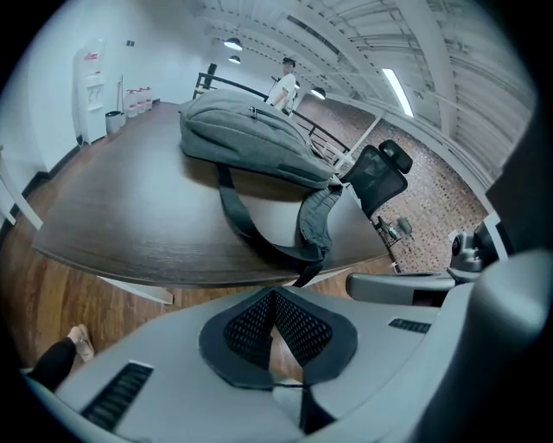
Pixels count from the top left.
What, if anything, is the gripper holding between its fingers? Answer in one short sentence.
The gripper isn't holding anything.

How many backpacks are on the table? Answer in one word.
One

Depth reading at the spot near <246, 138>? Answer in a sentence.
Looking through the camera, the spot near <246, 138> is about 0.199 m away.

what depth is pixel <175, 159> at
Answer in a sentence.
Pixel <175, 159> sits 0.182 m from the camera.

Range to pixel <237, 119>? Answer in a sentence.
The depth of pixel <237, 119> is 0.186 m.

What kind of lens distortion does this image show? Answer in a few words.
Strong fisheye distortion

